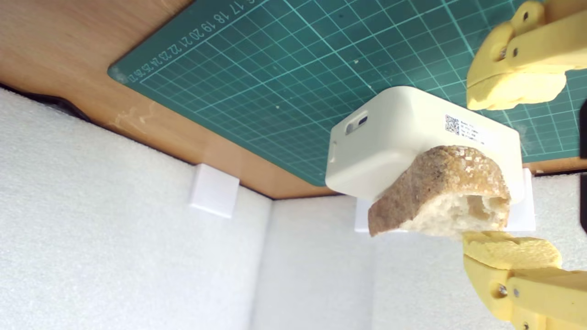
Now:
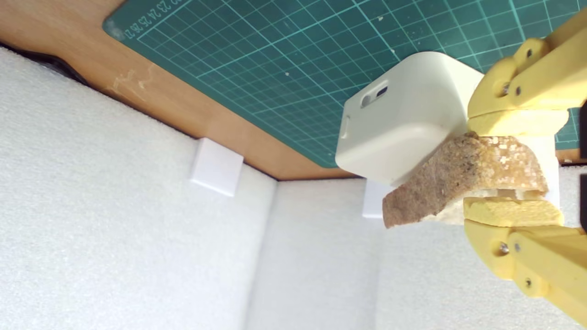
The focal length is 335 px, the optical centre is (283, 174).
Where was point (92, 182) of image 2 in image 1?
[98, 213]
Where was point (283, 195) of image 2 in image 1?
[279, 214]
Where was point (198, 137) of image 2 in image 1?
[195, 163]
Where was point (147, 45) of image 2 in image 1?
[149, 87]
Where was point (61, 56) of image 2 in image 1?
[66, 97]
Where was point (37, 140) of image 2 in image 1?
[45, 175]
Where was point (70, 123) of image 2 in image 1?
[76, 158]
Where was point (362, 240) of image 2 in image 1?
[356, 254]
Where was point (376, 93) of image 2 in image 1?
[358, 122]
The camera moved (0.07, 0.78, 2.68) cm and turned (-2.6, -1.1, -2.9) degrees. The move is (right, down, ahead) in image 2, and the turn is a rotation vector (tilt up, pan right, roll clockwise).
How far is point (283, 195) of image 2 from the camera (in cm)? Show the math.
In image 1: (279, 214)
Lens distortion: small
Without the rotation = (279, 214) rotated by (2.6, 1.1, 2.9) degrees = (284, 199)
Parallax in y = 199 - 195 = 4 px, too small to triangulate
Estimated depth ~ 58.0 cm
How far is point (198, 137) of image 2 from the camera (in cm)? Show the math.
In image 1: (195, 163)
Lens distortion: small
Without the rotation = (195, 163) rotated by (2.6, 1.1, 2.9) degrees = (203, 144)
Parallax in y = 144 - 137 = 7 px, too small to triangulate
Estimated depth ~ 48.8 cm
